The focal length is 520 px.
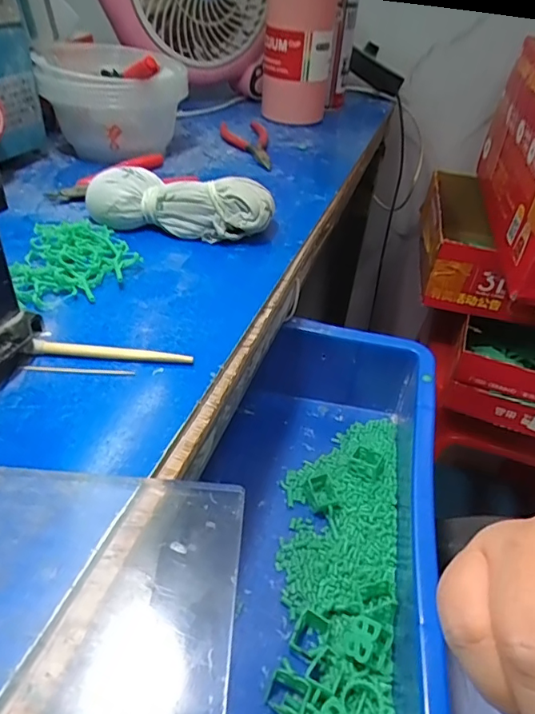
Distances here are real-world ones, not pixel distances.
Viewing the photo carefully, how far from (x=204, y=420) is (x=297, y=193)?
0.289 m

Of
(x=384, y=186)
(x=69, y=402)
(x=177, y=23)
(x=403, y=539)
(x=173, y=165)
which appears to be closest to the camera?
(x=69, y=402)

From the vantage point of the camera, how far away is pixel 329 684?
0.956 ft

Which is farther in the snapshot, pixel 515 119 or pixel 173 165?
pixel 515 119

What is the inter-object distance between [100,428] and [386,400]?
0.264 meters

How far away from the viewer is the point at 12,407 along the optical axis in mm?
251

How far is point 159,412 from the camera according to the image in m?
0.256

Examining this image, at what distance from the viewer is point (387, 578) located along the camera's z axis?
335 millimetres

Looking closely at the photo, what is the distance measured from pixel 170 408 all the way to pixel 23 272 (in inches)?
5.76

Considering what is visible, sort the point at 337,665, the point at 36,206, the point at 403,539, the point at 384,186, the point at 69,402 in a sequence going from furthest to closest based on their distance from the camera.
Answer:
the point at 384,186 > the point at 36,206 > the point at 403,539 > the point at 337,665 > the point at 69,402

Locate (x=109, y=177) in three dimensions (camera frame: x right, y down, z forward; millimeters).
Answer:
(-116, -132, 383)

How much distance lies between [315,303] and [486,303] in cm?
46.9

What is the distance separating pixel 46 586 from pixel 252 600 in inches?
6.73

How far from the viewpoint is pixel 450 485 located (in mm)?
1167

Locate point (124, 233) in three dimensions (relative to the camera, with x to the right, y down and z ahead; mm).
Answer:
(-108, -93, 392)

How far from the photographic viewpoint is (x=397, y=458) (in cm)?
41.0

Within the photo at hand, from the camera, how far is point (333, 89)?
2.198ft

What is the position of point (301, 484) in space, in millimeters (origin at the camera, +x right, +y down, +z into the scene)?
(25, 95, 387)

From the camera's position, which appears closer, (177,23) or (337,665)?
(337,665)

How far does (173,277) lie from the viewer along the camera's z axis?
0.350 metres

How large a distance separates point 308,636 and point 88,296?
246 millimetres

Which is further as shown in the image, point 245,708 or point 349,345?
point 349,345

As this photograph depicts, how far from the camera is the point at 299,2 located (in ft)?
2.190
